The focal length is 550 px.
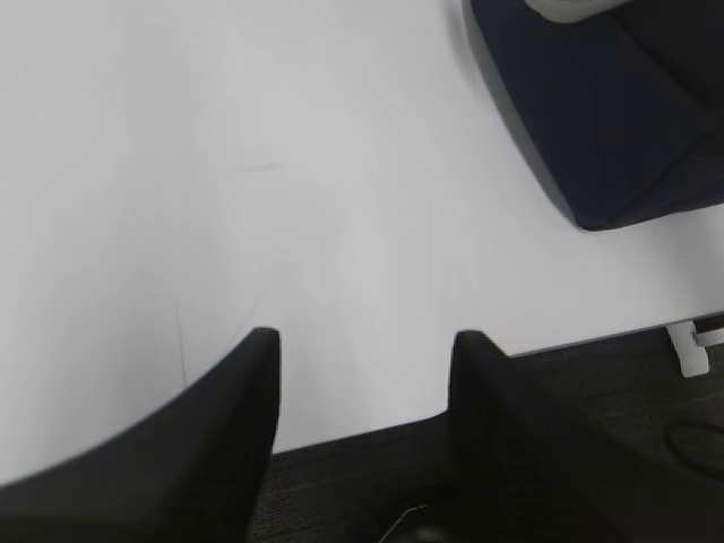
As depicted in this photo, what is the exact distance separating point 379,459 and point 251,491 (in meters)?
0.962

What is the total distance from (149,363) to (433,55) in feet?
1.018

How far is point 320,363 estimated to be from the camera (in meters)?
0.343

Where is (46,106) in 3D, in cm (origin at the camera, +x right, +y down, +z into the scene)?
(-22.6, -10.5, 40.2)

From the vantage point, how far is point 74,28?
0.431 metres

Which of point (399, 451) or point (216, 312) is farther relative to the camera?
point (399, 451)

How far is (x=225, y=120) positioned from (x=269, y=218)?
0.088 meters

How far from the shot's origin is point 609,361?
1119 millimetres

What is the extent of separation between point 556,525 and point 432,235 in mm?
322

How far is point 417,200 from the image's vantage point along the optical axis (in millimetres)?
393

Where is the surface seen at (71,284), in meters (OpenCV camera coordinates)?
(-0.182, 0.020, 0.353)

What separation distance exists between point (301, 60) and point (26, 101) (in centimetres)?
20.0

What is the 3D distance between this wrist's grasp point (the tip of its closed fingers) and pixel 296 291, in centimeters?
24.5

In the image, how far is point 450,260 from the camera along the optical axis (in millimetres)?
376

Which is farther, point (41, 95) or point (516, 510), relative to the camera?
point (41, 95)

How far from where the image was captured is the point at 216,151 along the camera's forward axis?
15.70 inches

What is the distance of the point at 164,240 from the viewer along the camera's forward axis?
0.369m

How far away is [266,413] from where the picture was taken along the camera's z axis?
105 millimetres

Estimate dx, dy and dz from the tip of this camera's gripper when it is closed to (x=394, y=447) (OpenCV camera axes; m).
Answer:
(0.056, 0.317, 0.890)

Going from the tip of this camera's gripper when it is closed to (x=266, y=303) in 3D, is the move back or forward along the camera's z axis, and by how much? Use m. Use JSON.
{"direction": "forward", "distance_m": 0.236}

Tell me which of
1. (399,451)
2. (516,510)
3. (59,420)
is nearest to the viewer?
(516,510)

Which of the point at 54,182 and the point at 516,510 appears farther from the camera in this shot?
the point at 54,182

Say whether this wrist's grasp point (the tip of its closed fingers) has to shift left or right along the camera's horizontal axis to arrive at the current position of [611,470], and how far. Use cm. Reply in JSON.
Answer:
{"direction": "right", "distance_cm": 2.8}

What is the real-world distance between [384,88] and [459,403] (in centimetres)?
35.6

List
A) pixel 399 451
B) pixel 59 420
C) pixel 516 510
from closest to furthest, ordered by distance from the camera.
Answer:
1. pixel 516 510
2. pixel 59 420
3. pixel 399 451

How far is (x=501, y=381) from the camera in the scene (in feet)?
0.308

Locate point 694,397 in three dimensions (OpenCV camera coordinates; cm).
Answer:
(65.0, 28.4, 110.1)
